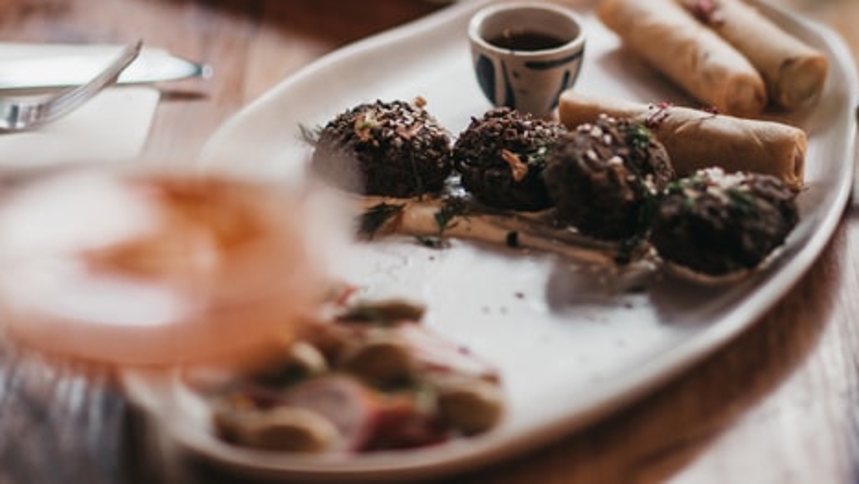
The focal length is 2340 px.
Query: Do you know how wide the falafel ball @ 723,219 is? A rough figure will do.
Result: about 2 inches
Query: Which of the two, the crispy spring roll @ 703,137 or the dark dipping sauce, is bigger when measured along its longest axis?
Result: the crispy spring roll
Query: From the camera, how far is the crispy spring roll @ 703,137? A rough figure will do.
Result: about 33 inches
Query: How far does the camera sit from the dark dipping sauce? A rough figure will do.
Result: about 35 inches
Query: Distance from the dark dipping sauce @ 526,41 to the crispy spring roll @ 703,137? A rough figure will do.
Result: about 4 inches
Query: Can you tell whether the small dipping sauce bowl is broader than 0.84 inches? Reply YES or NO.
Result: YES
